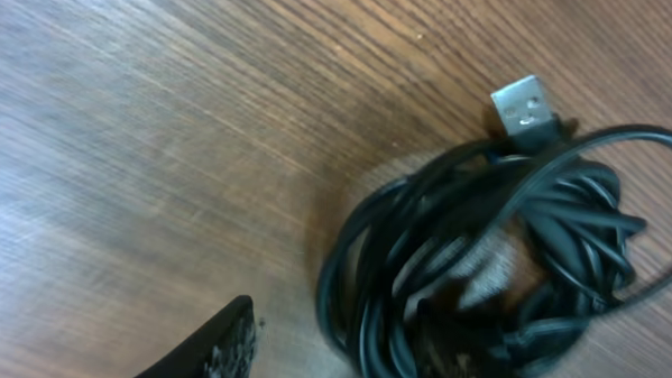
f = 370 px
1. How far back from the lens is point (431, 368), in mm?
80 mm
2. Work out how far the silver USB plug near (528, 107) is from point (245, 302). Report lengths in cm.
10.4 cm
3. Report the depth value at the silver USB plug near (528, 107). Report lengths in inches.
4.6 in
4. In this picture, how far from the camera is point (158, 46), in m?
0.094 m
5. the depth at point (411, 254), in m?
0.108 m
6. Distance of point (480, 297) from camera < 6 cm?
no
